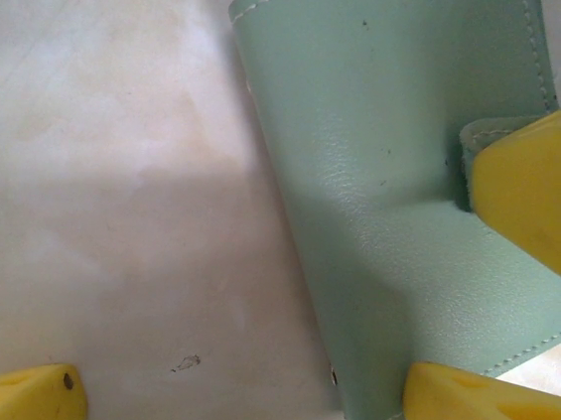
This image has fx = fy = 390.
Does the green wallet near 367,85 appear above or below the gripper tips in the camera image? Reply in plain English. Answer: The green wallet near 367,85 appears above the gripper tips in the camera image.
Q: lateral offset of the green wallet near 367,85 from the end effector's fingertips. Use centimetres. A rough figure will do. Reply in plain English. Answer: The left-right offset of the green wallet near 367,85 with respect to the end effector is 3 cm to the right.
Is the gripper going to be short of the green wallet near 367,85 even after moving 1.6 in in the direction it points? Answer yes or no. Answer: No
